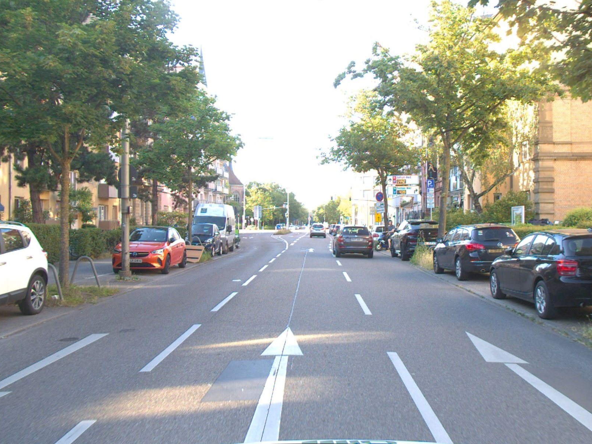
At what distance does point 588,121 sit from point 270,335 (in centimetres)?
3262

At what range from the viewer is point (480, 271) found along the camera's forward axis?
1654cm

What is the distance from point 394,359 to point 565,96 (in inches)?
1284

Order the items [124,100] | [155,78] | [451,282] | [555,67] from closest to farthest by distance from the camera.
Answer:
[555,67]
[124,100]
[155,78]
[451,282]

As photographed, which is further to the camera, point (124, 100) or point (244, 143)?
point (244, 143)

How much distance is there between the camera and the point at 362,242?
86.5 ft

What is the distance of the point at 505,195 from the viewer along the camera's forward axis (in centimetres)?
3974

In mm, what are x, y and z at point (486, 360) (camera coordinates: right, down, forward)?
(2209, 1532, 6861)

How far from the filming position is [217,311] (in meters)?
10.8

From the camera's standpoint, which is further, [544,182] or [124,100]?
[544,182]

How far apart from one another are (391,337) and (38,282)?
6.48 metres

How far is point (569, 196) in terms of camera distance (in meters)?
34.6

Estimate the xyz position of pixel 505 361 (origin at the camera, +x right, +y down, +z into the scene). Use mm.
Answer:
(2430, 1544, 6854)

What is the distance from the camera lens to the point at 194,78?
45.5 ft

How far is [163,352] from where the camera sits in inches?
292

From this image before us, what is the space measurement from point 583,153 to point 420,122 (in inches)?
585

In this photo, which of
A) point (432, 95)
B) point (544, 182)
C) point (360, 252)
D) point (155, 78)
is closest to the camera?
point (155, 78)

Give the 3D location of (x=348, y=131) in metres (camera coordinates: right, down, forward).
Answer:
(3.55, -5.89, 40.43)

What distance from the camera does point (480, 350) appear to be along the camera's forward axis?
742 cm

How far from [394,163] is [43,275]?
27.2 metres

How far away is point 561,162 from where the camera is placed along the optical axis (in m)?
34.7

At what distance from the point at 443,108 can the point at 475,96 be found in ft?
7.65

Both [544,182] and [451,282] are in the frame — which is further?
[544,182]
